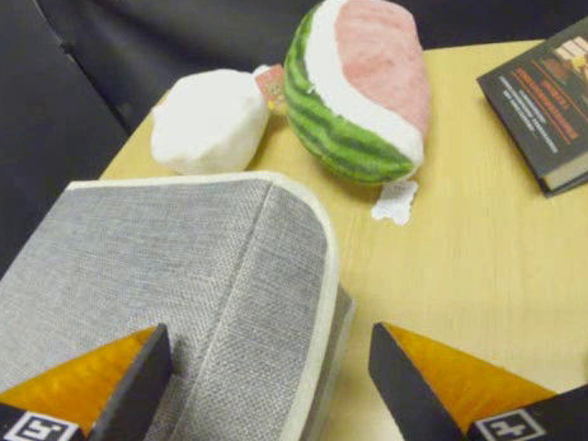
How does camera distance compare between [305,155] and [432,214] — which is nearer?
[432,214]

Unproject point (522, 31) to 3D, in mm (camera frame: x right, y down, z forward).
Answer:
(390, -340, 533)

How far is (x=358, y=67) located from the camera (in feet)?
1.107

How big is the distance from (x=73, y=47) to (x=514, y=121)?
964 millimetres

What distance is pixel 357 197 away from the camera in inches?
15.88

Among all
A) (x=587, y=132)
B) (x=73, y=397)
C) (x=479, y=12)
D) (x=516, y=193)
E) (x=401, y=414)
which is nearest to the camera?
(x=73, y=397)

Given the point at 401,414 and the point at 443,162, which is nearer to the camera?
the point at 401,414

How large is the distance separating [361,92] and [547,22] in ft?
1.536

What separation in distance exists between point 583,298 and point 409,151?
20.2 centimetres

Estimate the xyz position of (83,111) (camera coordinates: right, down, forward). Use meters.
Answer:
(-0.533, -0.297, 0.898)

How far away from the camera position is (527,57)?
356 millimetres

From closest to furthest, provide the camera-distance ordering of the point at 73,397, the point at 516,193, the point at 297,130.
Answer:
the point at 73,397 → the point at 516,193 → the point at 297,130

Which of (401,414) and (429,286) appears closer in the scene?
(401,414)

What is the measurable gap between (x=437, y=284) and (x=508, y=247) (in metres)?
0.070

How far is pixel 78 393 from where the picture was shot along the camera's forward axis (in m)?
0.096

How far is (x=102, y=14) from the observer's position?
0.710 m

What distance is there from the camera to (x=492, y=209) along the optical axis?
0.336 metres

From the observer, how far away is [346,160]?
344 mm

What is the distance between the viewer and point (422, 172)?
0.394 metres

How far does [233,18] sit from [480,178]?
1.859ft

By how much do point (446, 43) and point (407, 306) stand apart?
1.758 ft

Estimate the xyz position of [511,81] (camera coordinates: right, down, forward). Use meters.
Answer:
(0.231, -0.156, 0.362)

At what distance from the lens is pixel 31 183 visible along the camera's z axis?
0.840 metres
